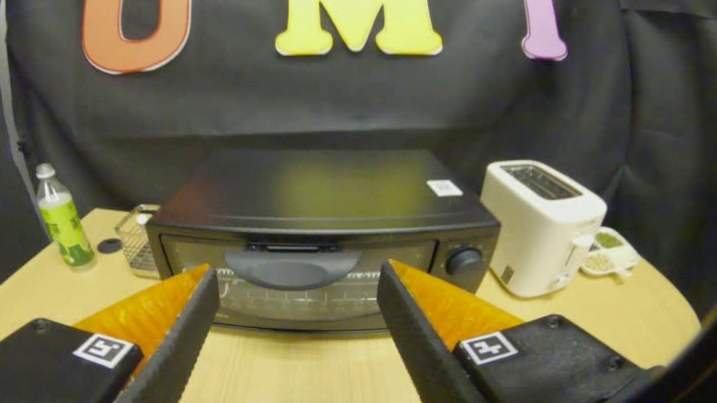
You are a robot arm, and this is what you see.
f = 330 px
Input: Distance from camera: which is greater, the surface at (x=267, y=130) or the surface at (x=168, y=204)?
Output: the surface at (x=267, y=130)
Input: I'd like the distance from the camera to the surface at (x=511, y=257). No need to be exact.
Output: 415 mm
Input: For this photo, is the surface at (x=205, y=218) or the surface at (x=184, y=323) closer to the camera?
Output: the surface at (x=184, y=323)
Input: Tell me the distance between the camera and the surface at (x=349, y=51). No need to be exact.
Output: 553 mm
